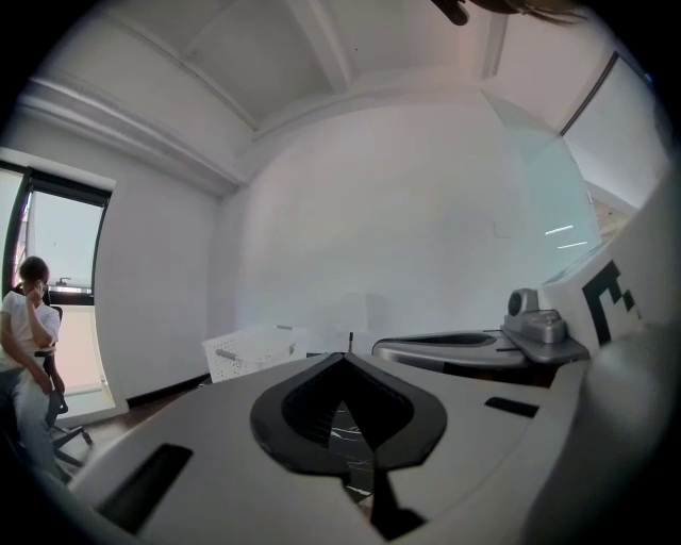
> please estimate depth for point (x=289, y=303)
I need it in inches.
Around 39.6 in.
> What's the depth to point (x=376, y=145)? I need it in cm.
Around 89.2 cm.
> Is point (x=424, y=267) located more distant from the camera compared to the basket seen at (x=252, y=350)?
Yes.
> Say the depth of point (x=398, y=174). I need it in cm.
Around 83.6 cm.
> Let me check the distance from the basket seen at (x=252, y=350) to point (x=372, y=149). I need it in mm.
Around 1347 mm.
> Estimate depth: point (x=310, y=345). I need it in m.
Around 0.936 m.
